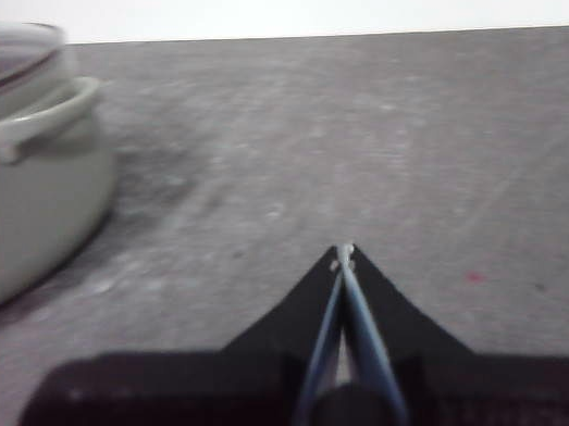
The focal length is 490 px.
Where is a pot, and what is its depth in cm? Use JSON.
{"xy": [50, 154], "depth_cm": 30.3}
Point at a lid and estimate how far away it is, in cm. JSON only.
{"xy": [16, 46], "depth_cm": 38.3}
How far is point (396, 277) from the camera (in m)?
0.308
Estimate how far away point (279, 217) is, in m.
0.376
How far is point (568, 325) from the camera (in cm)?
26.5
